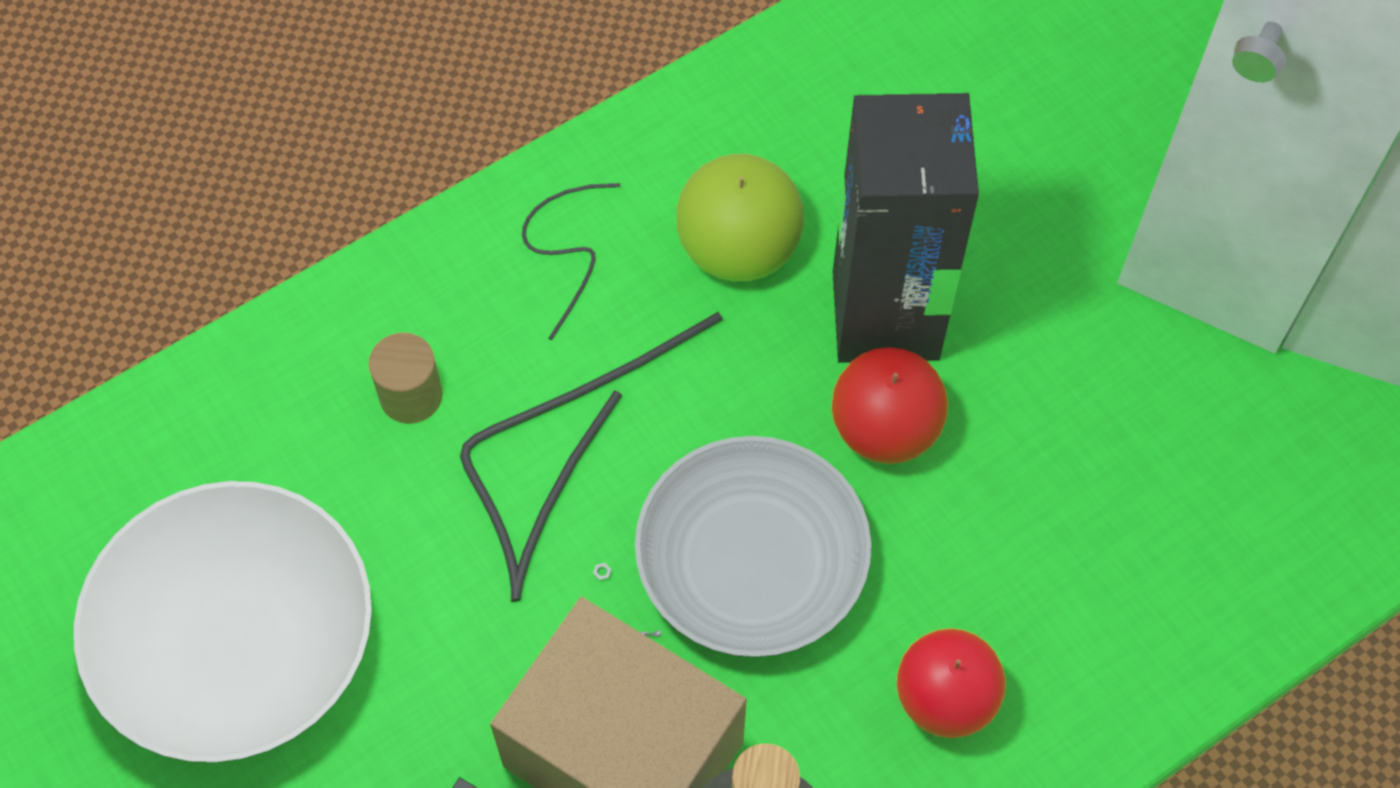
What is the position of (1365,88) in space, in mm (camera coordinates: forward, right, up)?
(1102, 353, 162)

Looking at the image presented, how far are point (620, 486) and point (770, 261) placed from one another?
0.174 metres

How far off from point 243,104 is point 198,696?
133.7 centimetres

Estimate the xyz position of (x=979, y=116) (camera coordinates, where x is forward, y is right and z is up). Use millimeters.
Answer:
(1438, 193, 192)

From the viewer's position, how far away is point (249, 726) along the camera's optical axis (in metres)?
1.236

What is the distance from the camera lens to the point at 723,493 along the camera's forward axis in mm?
1307

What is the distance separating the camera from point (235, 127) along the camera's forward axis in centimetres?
244.4

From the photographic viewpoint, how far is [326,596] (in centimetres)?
126.8

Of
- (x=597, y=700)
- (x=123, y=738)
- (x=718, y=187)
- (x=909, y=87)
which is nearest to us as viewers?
(x=597, y=700)

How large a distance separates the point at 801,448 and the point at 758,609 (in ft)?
0.340

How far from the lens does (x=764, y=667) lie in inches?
49.80

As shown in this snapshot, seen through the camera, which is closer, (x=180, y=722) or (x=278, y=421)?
(x=180, y=722)

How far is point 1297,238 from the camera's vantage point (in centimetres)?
124.0

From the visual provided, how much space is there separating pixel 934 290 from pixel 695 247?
164 millimetres

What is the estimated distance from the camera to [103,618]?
1241 millimetres

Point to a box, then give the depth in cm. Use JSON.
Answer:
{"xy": [616, 712], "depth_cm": 116.1}

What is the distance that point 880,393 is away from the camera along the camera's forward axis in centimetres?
127.2

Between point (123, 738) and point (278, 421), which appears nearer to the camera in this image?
point (123, 738)
